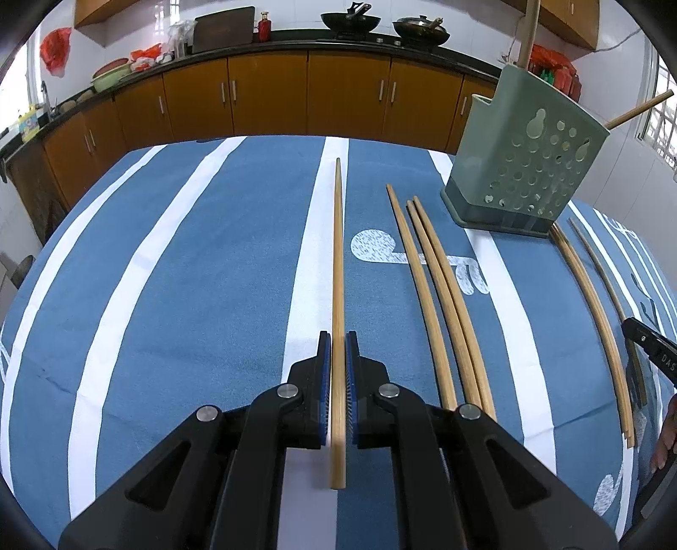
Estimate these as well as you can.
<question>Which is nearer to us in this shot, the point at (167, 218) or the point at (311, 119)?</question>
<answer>The point at (167, 218) is nearer.</answer>
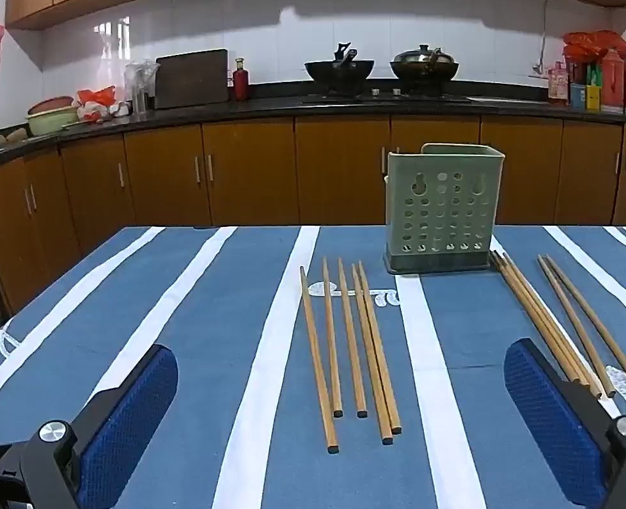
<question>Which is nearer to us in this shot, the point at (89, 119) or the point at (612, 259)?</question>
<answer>The point at (612, 259) is nearer.</answer>
